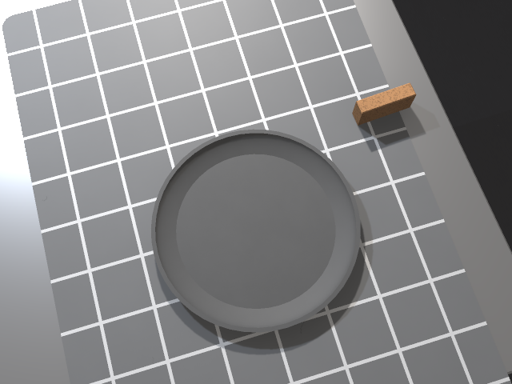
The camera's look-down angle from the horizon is 72°.
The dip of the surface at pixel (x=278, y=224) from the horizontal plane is 0°.
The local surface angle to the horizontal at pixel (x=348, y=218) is 31°.
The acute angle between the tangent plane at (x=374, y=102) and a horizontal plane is 0°.
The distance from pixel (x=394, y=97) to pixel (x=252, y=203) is 15.9 centimetres.
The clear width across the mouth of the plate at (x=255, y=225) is 17.3 centimetres.
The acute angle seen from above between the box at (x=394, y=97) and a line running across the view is 20°.
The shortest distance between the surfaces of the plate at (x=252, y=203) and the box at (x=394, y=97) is 4.7 centimetres.
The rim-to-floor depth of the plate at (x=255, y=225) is 1.0 centimetres.
